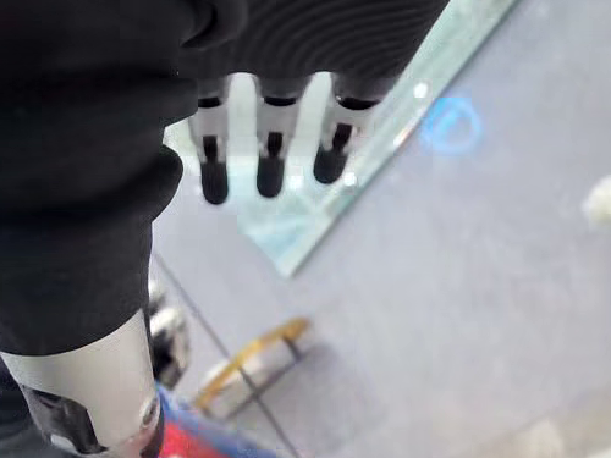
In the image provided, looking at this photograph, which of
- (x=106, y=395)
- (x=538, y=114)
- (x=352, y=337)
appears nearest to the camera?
(x=106, y=395)

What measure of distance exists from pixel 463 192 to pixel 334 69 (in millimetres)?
393

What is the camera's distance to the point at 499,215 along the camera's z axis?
0.420m

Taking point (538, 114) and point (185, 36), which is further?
point (538, 114)

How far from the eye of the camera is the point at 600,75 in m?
0.359

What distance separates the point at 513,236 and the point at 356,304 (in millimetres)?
214

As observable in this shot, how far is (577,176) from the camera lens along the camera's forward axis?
378 mm

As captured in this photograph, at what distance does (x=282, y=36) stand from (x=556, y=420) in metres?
0.496

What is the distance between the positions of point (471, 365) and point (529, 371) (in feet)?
0.190

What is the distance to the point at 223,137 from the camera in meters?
0.122

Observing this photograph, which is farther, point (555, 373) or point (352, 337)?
point (352, 337)

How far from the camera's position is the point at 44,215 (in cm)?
4.7

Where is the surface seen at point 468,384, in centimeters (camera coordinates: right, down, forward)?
(19.2, 18.4, 46.1)

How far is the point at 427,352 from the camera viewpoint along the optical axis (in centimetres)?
48.5

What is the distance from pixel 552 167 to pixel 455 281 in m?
0.154

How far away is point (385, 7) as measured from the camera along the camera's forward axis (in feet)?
0.215

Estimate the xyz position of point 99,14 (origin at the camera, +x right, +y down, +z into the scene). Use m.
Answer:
(-0.023, -0.024, 0.038)

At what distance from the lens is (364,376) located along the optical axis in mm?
545

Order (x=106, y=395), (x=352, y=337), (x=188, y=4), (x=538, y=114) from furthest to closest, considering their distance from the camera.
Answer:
(x=352, y=337) → (x=538, y=114) → (x=106, y=395) → (x=188, y=4)

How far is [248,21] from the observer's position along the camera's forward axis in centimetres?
6.3

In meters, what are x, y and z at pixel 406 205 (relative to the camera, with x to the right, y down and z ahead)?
(0.124, -0.029, 0.474)

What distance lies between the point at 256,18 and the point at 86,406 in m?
0.091

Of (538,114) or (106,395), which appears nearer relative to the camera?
(106,395)
